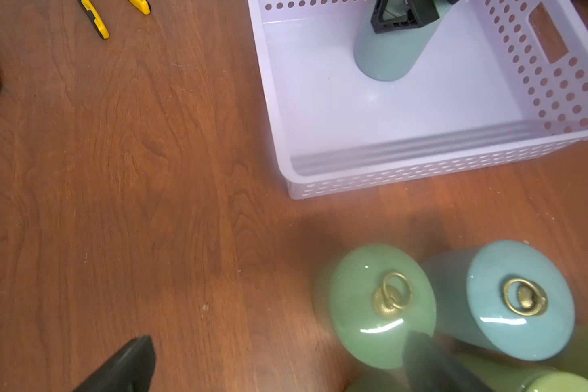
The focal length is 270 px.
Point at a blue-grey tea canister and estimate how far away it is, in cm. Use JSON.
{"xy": [503, 297], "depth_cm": 19.2}
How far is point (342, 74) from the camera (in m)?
0.346
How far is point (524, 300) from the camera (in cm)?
19.0
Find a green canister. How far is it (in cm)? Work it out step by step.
Location: (374, 298)
Endpoints: (340, 340), (417, 263)
Apparent span = √((417 - 340)² + (340 - 263)²) = 109 px
Actual span ≈ 7.7 cm
Depth = focal length × actual span / apparent span = 270 × 7.7 / 109 = 19.1 cm
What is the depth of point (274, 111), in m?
0.240
